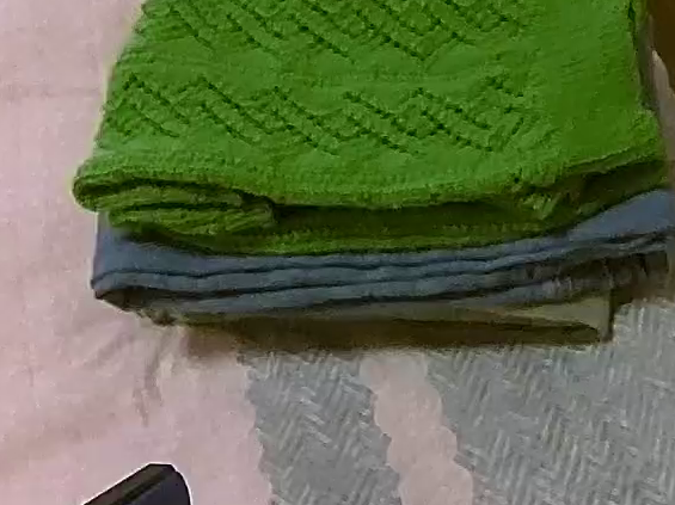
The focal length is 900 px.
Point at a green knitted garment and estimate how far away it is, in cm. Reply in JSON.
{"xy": [356, 86], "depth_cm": 44.8}
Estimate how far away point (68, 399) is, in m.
0.50
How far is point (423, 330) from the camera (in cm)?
50.2
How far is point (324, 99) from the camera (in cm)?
44.2
